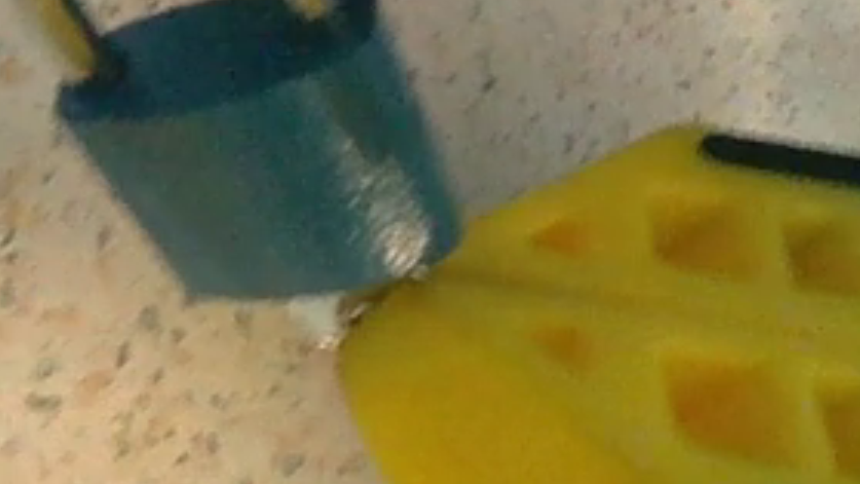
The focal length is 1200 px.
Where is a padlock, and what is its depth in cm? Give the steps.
Pixel: (254, 127)
Endpoints: (70, 131), (378, 5)
Size in pixels = sqrt((378 - 70)^2 + (131 - 5)^2) = 333 px
Physical size ≈ 2.3 cm
Depth = focal length * physical size / size in pixels = 1200 * 2.3 / 333 = 8.3 cm
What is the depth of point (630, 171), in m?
0.119
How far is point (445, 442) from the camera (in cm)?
10.5
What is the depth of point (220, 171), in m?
0.085
